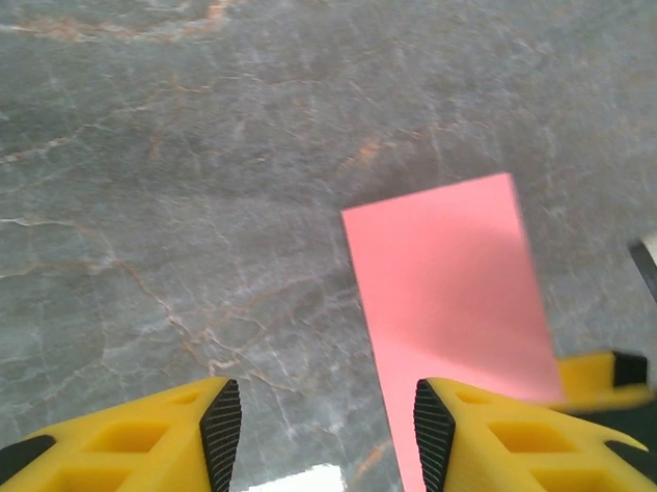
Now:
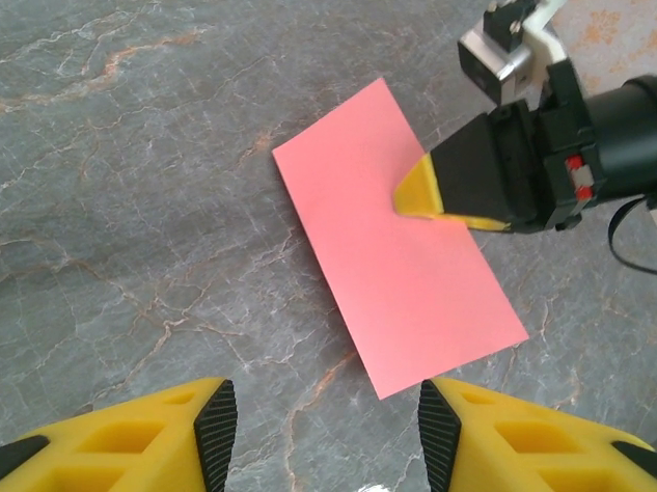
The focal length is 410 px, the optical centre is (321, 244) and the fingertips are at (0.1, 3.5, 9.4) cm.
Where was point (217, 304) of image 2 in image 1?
[274, 348]
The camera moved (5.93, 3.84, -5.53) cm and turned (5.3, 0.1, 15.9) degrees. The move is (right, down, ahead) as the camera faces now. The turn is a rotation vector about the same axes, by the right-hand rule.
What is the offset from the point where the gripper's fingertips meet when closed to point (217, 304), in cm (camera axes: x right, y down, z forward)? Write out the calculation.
In image 1: (274, 348)
Lens distortion: small
Without the rotation = (274, 348) rotated by (-5.3, -0.1, -15.9) degrees = (308, 398)
Shift in y = 398 - 304 = 94 px
Pixels from centre = 398 - 244 = 154 px
Depth = (focal length × move down - pixels from centre × move ahead) / shift = (410 × 3.84 - 154 × (-5.53)) / 94 = (1574.4 - (-851.62)) / 94 = 2426.02 / 94 = 25.8 cm
Right of the camera = (x - centre x) × depth / focal length = (217 - 321) × 25.8 / 410 = -6.5 cm
Down from the camera = (y - centre y) × depth / focal length = (304 - 244) × 25.8 / 410 = 3.8 cm
Offset = (right, down, depth) - fingertips = (-6.5, 3.8, 25.8) - (0.1, 3.5, 9.4) = (-6.6, 0.3, 16.4) cm
Would closing now pinch that exact spot? no
